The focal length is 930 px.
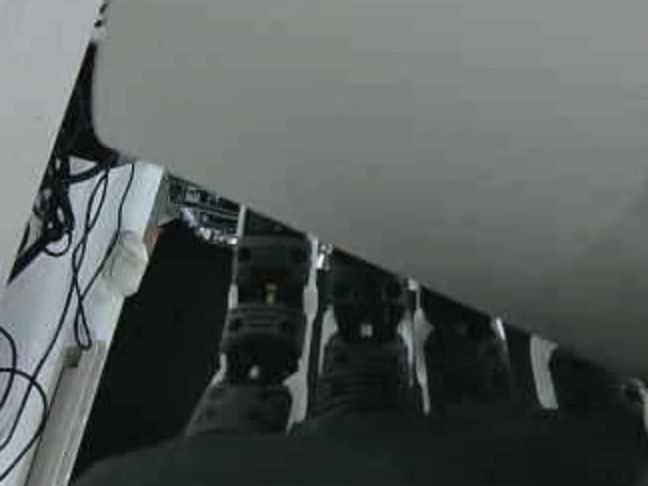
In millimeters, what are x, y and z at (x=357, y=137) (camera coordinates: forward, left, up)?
(117, -4, 13)

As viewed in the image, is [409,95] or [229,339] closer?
[409,95]

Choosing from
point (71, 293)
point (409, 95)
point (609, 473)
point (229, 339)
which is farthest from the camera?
point (71, 293)

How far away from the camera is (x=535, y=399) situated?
171mm

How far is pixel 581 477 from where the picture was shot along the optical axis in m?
0.09

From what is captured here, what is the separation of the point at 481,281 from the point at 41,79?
35.9cm

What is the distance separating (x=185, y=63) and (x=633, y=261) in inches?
2.49

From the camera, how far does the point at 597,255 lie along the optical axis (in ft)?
0.37

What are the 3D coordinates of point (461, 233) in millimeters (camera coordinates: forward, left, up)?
(118, -18, 1)

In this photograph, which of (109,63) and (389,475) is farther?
(109,63)

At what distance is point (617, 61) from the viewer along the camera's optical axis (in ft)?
0.34

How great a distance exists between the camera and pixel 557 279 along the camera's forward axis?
0.12 metres

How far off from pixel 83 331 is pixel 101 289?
0.05m

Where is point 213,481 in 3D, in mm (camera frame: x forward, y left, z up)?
(89, 10, -22)

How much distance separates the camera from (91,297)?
0.97 m

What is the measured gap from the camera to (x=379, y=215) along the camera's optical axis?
123 millimetres

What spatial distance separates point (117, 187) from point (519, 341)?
0.81 metres

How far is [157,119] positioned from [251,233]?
3.8 cm

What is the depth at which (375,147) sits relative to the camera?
0.12m

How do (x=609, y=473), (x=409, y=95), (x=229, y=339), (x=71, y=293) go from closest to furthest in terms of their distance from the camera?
1. (x=609, y=473)
2. (x=409, y=95)
3. (x=229, y=339)
4. (x=71, y=293)

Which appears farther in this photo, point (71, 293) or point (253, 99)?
point (71, 293)

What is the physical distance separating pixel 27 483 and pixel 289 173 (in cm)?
88.5

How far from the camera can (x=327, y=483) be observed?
8.8 cm
